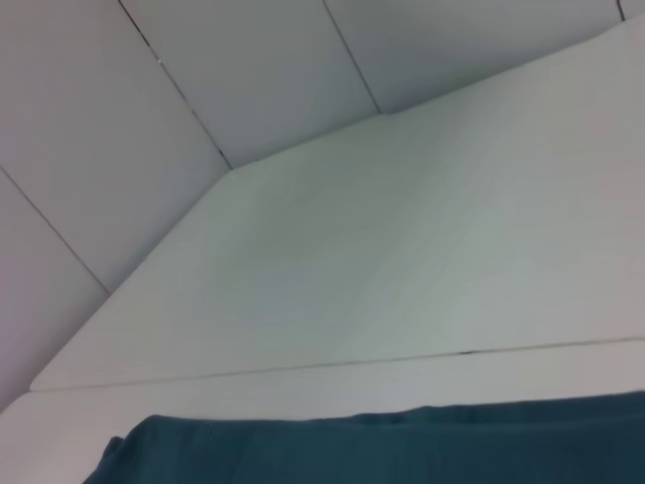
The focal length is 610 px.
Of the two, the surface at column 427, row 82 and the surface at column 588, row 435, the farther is the surface at column 427, row 82.
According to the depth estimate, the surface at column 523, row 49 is 0.888 m from the camera.
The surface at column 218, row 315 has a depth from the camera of 0.747 m.
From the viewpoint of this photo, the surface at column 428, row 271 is 0.581 m away.
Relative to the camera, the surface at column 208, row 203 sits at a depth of 1.173 m.
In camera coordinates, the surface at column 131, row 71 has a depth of 1.126 m.
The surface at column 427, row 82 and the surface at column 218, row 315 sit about 0.508 m from each other.
